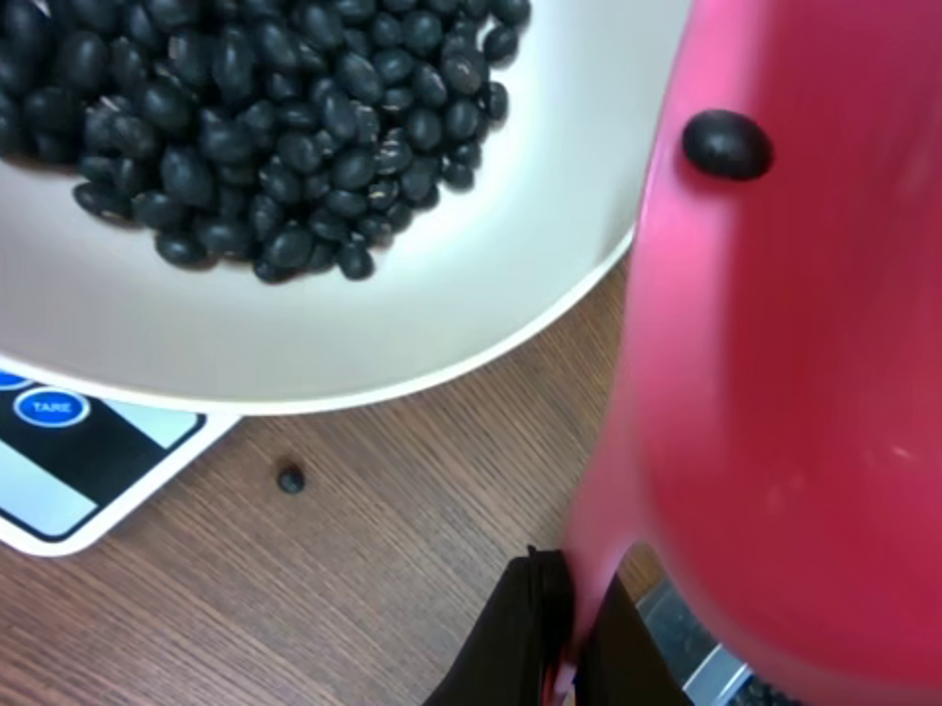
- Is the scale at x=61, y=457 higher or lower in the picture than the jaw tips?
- In the picture, the scale at x=61, y=457 appears higher than the jaw tips.
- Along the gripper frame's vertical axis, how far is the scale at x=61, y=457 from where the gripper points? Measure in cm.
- The gripper's vertical error to the scale at x=61, y=457, expressed in its own frame, is 2.5 cm down.
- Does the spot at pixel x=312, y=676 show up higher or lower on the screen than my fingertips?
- In the picture, the spot at pixel x=312, y=676 appears lower than the fingertips.
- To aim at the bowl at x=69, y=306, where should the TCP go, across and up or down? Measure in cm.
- The offset is 8.6 cm left and 3.2 cm up.
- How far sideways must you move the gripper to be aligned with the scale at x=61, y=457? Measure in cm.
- About 13.4 cm left.
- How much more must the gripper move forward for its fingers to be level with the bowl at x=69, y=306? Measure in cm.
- Estimated 3.1 cm.
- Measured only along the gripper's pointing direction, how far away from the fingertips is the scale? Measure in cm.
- 6.9 cm ahead.
